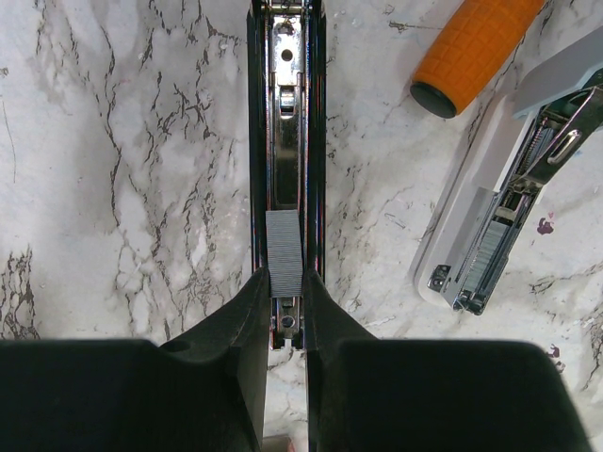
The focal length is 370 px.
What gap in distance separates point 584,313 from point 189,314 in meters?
0.22

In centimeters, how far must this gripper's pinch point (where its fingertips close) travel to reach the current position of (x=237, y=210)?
4.7

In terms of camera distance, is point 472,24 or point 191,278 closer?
point 472,24

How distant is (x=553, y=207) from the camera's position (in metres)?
0.18

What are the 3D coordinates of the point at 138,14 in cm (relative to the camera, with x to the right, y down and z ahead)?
(-6.8, -8.9, 15.0)

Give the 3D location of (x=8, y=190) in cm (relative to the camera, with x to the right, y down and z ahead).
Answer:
(-13.8, -1.9, 17.0)

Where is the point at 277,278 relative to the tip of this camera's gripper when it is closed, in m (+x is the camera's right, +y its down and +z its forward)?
(-0.004, 0.000, -0.006)

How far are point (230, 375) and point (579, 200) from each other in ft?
0.64

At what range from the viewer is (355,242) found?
184 millimetres

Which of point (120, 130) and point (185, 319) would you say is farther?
point (185, 319)

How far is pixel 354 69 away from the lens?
6.27 inches

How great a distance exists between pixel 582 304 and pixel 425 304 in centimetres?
8.9

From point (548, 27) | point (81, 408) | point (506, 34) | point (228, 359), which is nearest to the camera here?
point (81, 408)

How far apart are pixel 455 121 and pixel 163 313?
0.17m

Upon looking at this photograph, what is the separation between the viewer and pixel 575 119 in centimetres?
12.7

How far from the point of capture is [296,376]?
0.21 meters

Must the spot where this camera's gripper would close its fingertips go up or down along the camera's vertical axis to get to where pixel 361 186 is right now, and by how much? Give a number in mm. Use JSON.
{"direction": "up", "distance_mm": 40}

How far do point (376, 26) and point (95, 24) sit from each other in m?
0.12

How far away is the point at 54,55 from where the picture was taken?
153 millimetres

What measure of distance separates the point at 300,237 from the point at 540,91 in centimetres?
10.3

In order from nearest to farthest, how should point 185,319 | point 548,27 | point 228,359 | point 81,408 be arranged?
point 81,408
point 228,359
point 548,27
point 185,319

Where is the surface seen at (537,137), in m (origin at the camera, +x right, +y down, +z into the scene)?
(0.089, -0.036, 0.139)

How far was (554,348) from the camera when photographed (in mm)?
209

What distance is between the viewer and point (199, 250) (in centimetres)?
18.2

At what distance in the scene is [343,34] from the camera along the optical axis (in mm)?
155

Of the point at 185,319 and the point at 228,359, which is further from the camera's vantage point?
the point at 185,319

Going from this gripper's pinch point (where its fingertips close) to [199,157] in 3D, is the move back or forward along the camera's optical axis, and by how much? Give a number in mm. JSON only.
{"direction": "forward", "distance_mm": 19}
